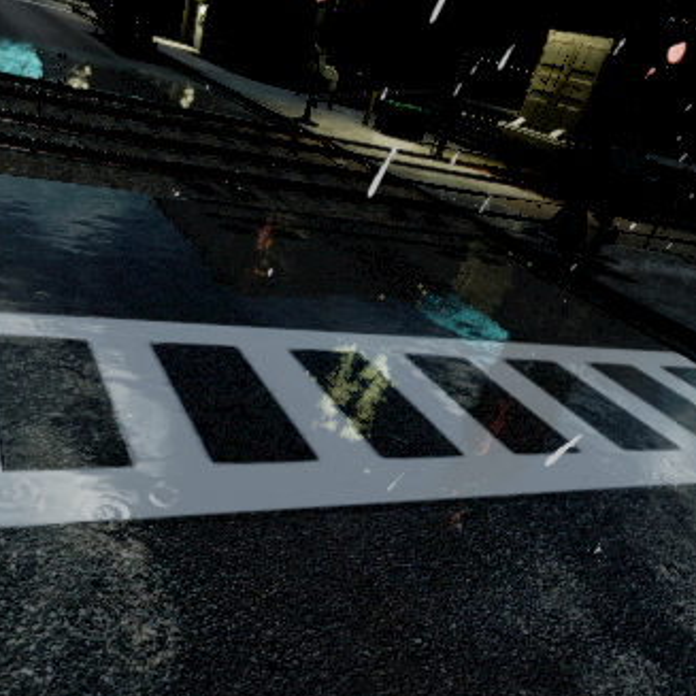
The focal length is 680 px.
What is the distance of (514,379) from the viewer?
780 cm

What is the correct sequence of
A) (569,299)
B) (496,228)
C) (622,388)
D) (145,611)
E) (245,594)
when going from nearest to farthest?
(145,611) → (245,594) → (622,388) → (569,299) → (496,228)

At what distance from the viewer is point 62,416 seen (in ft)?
15.0

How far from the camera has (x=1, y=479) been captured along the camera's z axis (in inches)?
149

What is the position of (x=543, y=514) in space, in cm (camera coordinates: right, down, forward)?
(147, 129, 536)

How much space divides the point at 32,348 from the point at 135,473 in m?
1.80

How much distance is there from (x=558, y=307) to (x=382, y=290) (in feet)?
10.8

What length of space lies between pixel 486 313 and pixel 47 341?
6166 mm

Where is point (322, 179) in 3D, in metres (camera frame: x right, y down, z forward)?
(-0.63, -3.52, 15.06)

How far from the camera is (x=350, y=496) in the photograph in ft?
15.6

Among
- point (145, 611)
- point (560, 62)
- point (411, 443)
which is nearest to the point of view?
point (145, 611)

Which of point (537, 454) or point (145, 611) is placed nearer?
point (145, 611)

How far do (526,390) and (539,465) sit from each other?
5.38 ft

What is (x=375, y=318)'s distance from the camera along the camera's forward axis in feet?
27.4

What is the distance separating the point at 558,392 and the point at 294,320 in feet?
9.81

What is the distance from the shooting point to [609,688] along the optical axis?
12.6 feet

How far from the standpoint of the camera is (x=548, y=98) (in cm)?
2244

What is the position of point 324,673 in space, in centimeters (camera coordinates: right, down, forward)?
(-12, 163, 327)

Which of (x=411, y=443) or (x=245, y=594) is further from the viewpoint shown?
(x=411, y=443)

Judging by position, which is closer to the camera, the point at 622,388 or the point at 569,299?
the point at 622,388

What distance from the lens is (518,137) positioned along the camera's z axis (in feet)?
74.9

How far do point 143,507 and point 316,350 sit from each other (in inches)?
129

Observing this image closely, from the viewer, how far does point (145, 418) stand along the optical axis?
487cm
